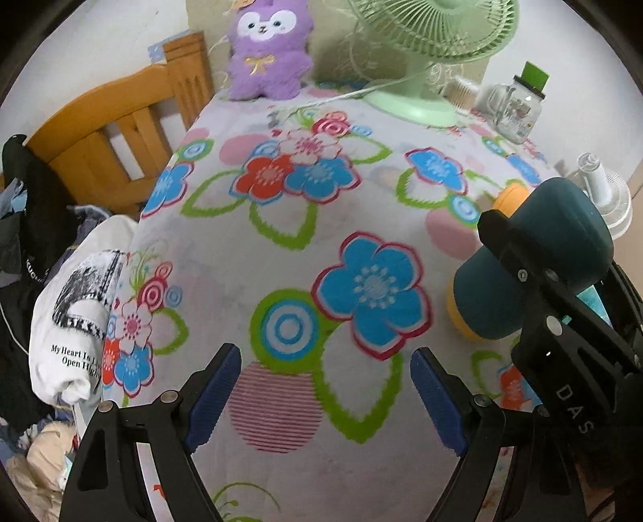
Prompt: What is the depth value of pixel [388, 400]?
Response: 139 millimetres

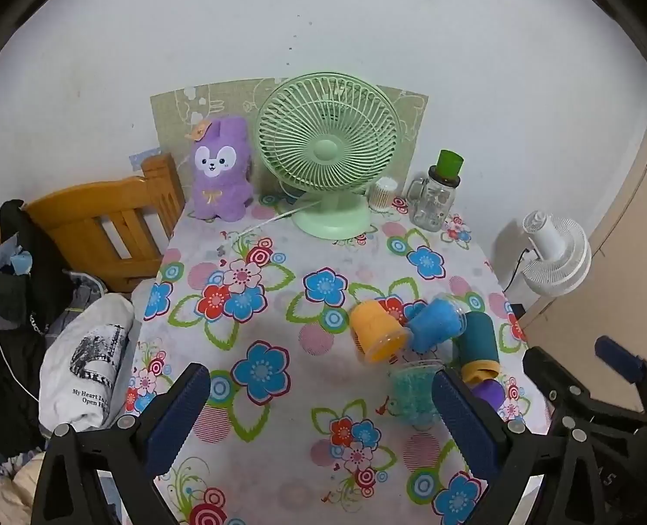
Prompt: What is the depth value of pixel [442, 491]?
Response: 236 millimetres

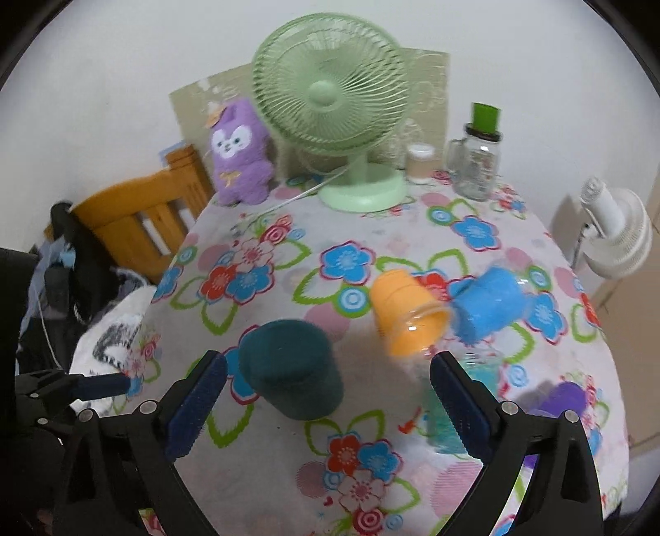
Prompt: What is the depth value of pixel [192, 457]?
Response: 195 millimetres

